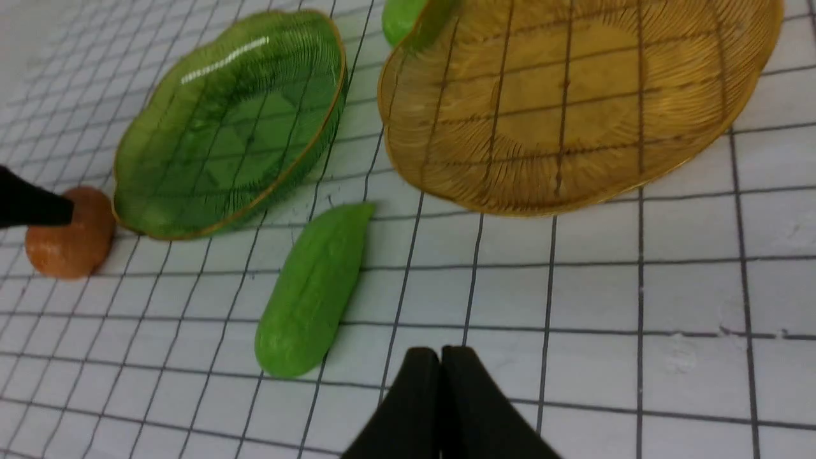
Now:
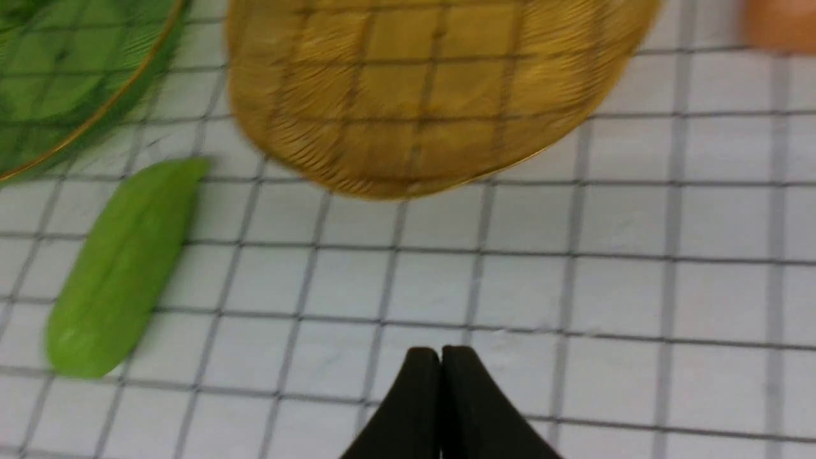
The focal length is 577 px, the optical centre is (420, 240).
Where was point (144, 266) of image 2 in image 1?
[326, 286]
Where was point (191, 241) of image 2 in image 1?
[367, 268]
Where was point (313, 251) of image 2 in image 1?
[474, 270]
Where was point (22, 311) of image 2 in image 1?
[234, 329]
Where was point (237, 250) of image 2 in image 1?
[406, 273]
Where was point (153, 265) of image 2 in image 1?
[333, 285]
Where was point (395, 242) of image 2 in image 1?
[551, 258]
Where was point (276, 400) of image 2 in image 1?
hidden
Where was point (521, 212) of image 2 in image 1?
[681, 220]
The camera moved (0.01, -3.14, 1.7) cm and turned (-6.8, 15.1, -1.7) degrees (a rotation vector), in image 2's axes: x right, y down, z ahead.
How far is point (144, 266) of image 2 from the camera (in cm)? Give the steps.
Match in image 1: (326, 286)
Lens distortion: small
Without the rotation = (326, 286) rotated by (6.8, -15.1, 1.7) degrees = (159, 213)
Parallax in y = 213 - 266 = -53 px
Pixels from centre = 213 - 240 = -27 px
Depth = (focal length · move down - pixels from centre · move ahead) / parallax = (577 · (-3.14) - (-27) · 1.7) / (-53) = (-1811.78 - (-45.9)) / (-53) = -1765.88 / (-53) = 33.3 cm
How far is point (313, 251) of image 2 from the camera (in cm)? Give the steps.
Match in image 1: (474, 270)
Lens distortion: small
Without the rotation = (474, 270) rotated by (6.8, -15.1, 1.7) degrees = (321, 200)
Parallax in y = 200 - 251 = -51 px
Pixels from centre = 200 - 240 = -40 px
Depth = (focal length · move down - pixels from centre · move ahead) / parallax = (577 · (-3.14) - (-40) · 1.7) / (-51) = (-1811.78 - (-68)) / (-51) = -1743.78 / (-51) = 34.2 cm
